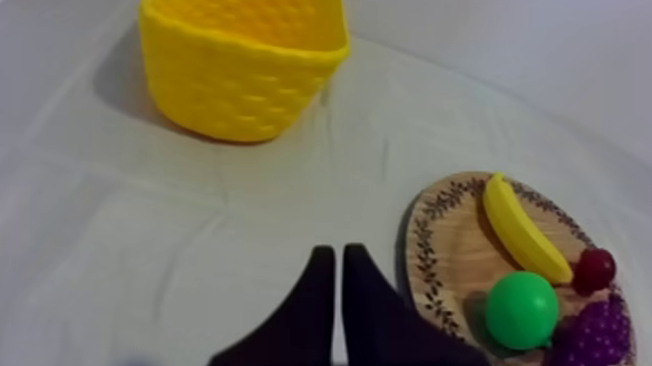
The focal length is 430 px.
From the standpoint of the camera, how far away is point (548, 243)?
411mm

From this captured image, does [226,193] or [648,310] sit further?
[648,310]

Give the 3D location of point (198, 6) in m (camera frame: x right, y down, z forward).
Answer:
(-0.157, -0.217, 0.482)

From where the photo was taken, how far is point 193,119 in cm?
38.2

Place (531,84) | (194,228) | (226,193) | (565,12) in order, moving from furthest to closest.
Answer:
(531,84)
(565,12)
(226,193)
(194,228)

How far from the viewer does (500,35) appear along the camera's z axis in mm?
670

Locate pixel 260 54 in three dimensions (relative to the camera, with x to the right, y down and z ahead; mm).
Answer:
(-51, -100, 324)

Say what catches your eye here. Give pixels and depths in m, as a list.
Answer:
- basket [241, 53]: 0.321 m
- pear [519, 308]: 0.314 m

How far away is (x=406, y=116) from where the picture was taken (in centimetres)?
56.7

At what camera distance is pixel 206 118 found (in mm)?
379

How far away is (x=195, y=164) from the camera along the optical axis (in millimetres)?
380

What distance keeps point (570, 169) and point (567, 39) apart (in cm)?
23.9

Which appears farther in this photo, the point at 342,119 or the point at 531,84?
the point at 531,84

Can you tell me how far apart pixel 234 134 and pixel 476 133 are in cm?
36.8

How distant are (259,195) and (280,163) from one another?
53 millimetres

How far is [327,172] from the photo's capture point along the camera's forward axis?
17.18 inches

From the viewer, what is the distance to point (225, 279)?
310 mm

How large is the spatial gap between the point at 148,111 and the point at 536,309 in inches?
15.89
